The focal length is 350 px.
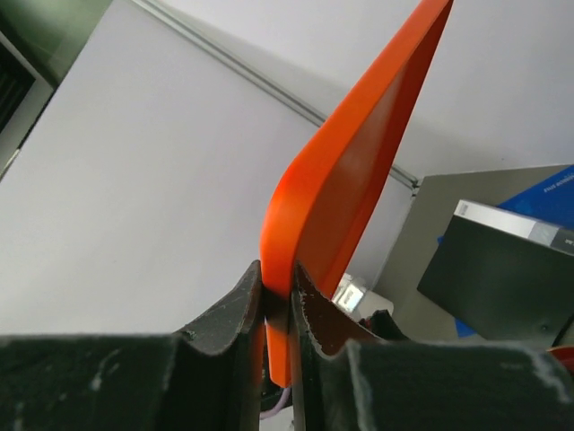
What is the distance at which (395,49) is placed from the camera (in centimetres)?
13.7

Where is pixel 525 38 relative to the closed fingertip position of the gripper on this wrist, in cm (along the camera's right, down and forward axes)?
(32.6, -26.4, 32.1)

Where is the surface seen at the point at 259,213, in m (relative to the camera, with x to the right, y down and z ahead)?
(-0.074, -0.014, 0.955)

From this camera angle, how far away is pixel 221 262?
929 mm

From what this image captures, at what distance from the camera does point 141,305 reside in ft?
2.854

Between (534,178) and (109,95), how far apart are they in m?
0.952

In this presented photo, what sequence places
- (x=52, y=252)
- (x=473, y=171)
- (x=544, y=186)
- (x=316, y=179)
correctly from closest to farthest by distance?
(x=316, y=179)
(x=544, y=186)
(x=52, y=252)
(x=473, y=171)

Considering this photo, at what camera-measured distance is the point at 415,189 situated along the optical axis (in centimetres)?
107.7

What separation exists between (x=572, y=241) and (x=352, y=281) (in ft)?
1.309

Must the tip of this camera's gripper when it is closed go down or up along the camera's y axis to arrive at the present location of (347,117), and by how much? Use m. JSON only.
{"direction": "up", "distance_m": 0.054}

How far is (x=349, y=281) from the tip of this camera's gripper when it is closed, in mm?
348

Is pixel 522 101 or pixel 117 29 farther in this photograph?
pixel 117 29

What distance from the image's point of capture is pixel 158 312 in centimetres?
88.5

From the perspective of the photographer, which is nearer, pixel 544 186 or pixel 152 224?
pixel 544 186

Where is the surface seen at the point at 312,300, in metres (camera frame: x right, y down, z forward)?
(0.007, 0.023, 0.099)

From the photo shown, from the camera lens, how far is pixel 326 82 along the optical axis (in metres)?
0.809

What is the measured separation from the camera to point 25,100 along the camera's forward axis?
299.7 centimetres

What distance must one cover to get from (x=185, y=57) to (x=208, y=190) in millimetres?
335

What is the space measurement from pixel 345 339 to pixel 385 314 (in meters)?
0.487

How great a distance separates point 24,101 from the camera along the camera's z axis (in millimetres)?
2996

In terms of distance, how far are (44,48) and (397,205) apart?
9.730 feet

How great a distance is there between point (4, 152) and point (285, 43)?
329.8cm

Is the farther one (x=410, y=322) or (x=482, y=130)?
(x=410, y=322)

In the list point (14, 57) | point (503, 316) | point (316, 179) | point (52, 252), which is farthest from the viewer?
point (14, 57)

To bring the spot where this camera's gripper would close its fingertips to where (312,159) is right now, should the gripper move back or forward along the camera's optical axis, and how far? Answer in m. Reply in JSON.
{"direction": "back", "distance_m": 0.041}

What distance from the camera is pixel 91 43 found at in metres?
0.798

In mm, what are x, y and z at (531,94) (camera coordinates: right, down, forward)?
(392, -198, 556)
